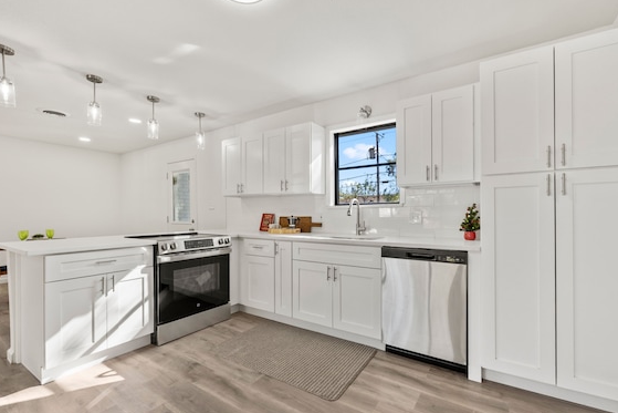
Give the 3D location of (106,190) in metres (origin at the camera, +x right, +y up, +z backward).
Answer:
(-4.44, 0.33, -6.66)

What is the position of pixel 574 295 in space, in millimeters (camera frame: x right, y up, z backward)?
(1623, -542, -1714)

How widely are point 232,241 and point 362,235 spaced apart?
1.53 metres

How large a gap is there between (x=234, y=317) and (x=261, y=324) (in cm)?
44

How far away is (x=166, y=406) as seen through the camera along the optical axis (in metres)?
1.83

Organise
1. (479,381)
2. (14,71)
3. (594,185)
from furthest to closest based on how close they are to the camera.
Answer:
(14,71), (479,381), (594,185)

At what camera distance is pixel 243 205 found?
447 centimetres

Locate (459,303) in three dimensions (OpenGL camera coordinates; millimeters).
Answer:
(1100, -712, -2081)

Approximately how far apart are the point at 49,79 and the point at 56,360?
2630 millimetres

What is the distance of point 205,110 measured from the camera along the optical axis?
13.2 ft

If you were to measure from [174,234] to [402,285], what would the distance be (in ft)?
8.25

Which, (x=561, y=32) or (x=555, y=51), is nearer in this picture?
(x=555, y=51)

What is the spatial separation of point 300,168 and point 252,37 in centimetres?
147

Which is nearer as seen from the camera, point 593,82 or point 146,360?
point 593,82

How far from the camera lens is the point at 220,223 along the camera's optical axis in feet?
15.8

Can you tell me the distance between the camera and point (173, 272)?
2.85m

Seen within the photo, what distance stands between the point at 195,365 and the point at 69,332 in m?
0.93

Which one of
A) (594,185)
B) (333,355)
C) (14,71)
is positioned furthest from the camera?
(14,71)

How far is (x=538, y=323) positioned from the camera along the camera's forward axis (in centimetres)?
181

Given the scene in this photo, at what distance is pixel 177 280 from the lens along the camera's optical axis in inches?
114

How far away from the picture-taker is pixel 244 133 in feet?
14.0

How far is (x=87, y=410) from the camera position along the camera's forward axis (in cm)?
182

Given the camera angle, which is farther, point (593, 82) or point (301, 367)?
point (301, 367)
